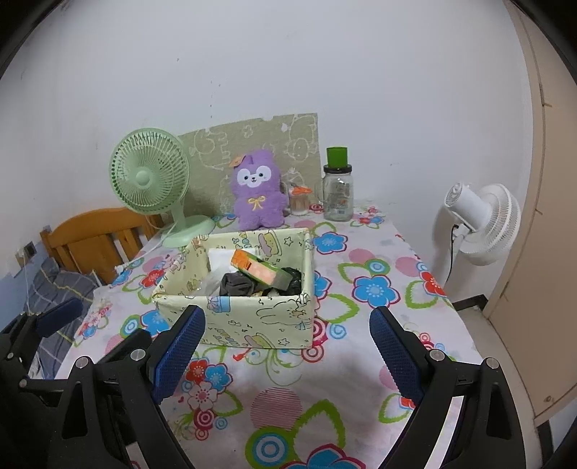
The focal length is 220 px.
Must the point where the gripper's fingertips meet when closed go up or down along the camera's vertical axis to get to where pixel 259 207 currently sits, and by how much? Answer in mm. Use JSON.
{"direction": "up", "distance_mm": 137}

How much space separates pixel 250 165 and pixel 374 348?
1.726 feet

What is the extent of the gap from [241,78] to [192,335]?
65.9 cm

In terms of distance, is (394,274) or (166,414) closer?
(166,414)

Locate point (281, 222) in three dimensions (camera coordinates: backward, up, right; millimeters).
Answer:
(-580, 65, -14)

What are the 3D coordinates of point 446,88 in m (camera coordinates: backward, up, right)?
(-0.457, 0.541, 0.544)

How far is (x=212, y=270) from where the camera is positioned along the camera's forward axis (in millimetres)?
351

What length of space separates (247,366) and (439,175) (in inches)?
31.83

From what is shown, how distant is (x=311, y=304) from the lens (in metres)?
0.232

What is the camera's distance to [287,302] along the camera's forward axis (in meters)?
0.217

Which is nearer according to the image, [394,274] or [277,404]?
[277,404]

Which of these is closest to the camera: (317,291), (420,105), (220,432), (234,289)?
(220,432)

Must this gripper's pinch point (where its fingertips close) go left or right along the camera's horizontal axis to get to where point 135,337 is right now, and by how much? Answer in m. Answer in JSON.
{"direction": "left", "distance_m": 0.092}

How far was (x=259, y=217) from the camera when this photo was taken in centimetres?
56.2

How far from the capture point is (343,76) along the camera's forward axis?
1.590ft

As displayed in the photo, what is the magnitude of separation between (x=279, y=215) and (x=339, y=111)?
355mm

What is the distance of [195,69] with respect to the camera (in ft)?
1.502

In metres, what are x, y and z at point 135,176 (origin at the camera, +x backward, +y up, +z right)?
(-0.399, 0.160, -0.342)

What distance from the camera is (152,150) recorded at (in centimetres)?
39.3

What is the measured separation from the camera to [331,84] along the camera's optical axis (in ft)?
1.643

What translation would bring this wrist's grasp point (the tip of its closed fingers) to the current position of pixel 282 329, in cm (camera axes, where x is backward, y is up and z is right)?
(-11.1, -5.6, -0.6)

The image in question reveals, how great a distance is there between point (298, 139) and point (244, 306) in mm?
531

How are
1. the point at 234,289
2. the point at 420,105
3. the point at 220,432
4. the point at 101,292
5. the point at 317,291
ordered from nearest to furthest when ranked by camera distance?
the point at 220,432
the point at 234,289
the point at 317,291
the point at 420,105
the point at 101,292

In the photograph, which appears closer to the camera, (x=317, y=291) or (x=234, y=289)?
(x=234, y=289)

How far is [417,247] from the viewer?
77.5cm

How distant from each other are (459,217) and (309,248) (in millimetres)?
575

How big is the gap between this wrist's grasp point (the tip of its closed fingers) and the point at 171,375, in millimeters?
78
